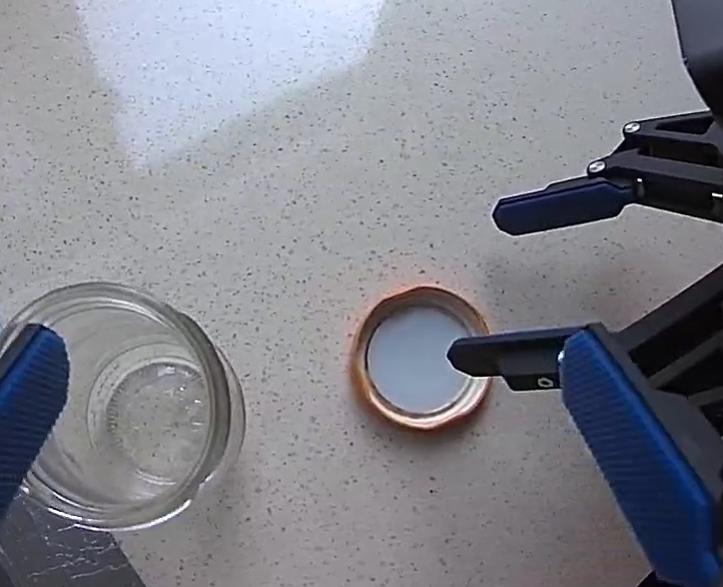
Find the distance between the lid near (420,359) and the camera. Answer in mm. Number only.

239

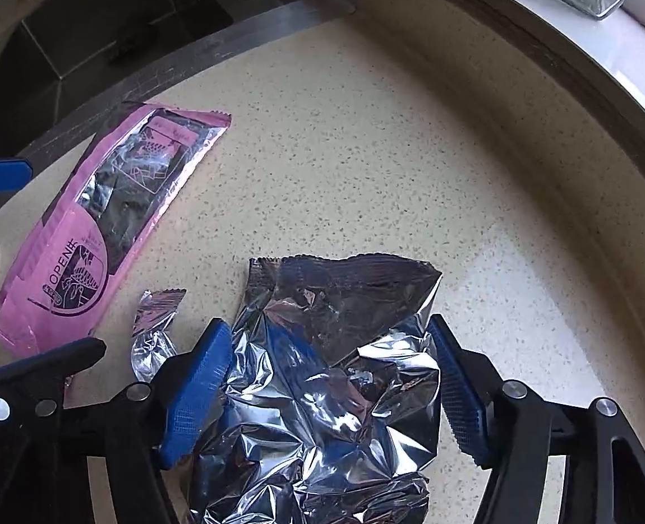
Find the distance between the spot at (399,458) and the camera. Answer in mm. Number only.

81

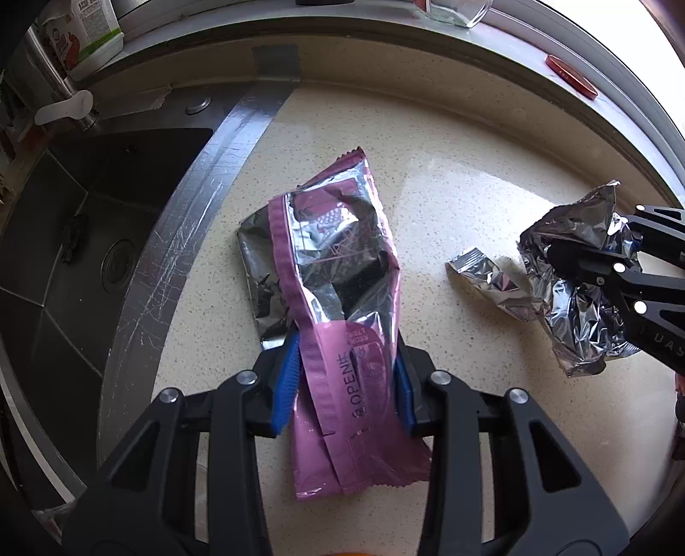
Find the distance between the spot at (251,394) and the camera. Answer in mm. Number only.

69

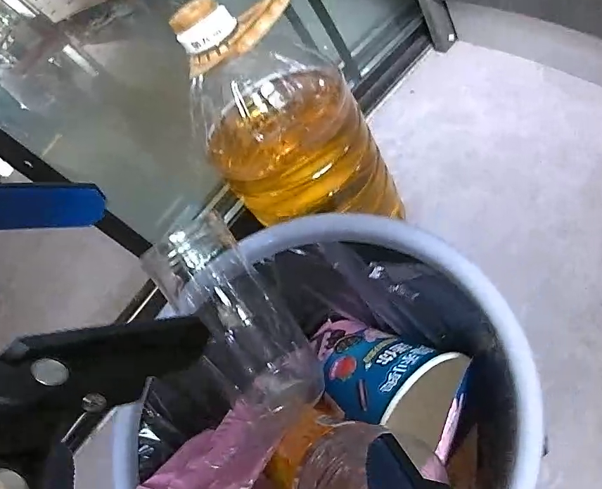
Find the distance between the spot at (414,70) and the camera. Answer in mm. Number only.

634

